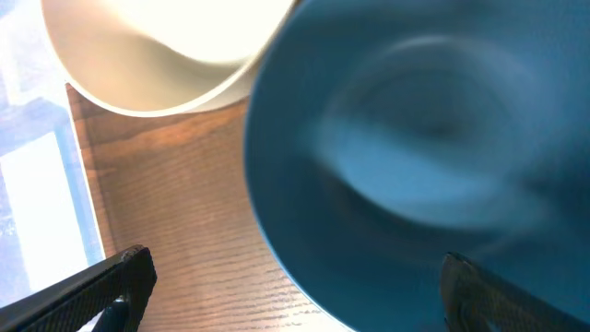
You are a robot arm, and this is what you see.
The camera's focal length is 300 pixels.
The dark blue bowl at <418, 128>: how far in front of the fingers, along the direction the hand points (meters)?
Answer: To be level with the dark blue bowl at <418, 128>, the gripper must still advance 0.095 m.
In order to align with the dark blue bowl at <418, 128>, should the arm translate left or right?
Answer: To grasp the dark blue bowl at <418, 128>, the jaws have to slide right.
wrist camera vertical offset from the tool axis to the dark blue bowl at <418, 128>
Use meters.
Answer: Looking through the wrist camera, the vertical separation between the gripper's forward line and the dark blue bowl at <418, 128> is 0.018 m up.
